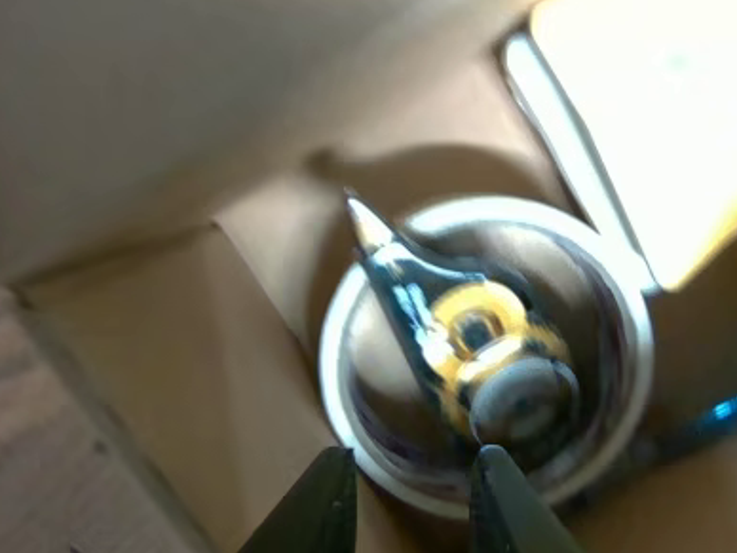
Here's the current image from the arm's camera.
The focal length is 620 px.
Query: Can you tell how far the surface at (530, 122) is from the camera, in inches? Return JSON.
Result: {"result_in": 7.0}
Query: In this photo, does the surface at (8, 375) lie less than 5 inches from the point the shot was taken from? Return JSON.
Result: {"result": false}
Query: Could you estimate how far the surface at (394, 143) is from the camera, in inches? Return JSON.
Result: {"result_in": 7.1}
Query: Please tell me the depth of the surface at (736, 246) as seen from the camera. (Unit: inches) Return JSON.
Result: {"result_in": 7.2}
Query: Range to the surface at (149, 46), in inches? Return JSON.
Result: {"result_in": 6.9}
